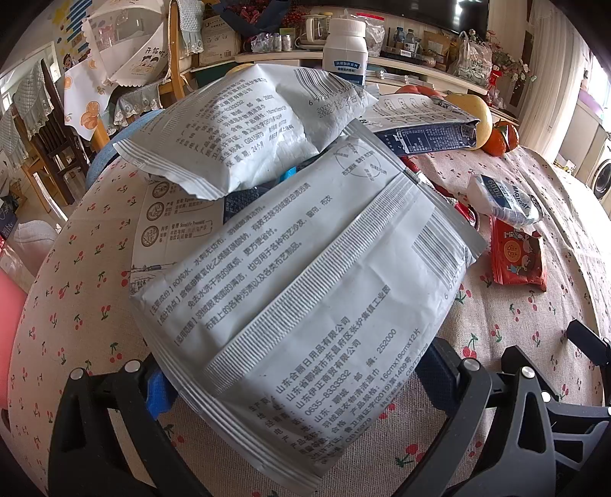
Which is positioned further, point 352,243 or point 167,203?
point 167,203

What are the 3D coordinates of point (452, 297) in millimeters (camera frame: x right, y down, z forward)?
(60, 19, 78)

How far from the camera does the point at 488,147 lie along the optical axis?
22.9cm

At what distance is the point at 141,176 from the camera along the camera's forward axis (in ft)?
0.660

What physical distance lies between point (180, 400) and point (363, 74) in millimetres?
312

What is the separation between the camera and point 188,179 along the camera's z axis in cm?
6.9

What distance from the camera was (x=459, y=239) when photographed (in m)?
0.089

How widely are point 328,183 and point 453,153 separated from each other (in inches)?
9.57

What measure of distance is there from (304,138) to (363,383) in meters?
0.109

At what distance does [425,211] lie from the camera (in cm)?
8.8

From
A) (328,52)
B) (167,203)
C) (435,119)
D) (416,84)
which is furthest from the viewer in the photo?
(416,84)

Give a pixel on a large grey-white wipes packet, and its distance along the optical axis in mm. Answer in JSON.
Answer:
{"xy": [298, 275], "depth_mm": 71}

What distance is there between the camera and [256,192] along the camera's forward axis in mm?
97

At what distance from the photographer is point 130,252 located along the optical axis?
0.465ft

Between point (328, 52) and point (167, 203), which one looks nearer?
point (167, 203)

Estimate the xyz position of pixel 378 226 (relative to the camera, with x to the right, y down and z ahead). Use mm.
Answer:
(27, -8, 80)

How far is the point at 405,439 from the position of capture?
0.076 metres

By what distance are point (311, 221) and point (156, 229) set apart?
0.075 metres

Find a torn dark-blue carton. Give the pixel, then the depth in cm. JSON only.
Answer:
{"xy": [420, 118], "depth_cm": 13.5}
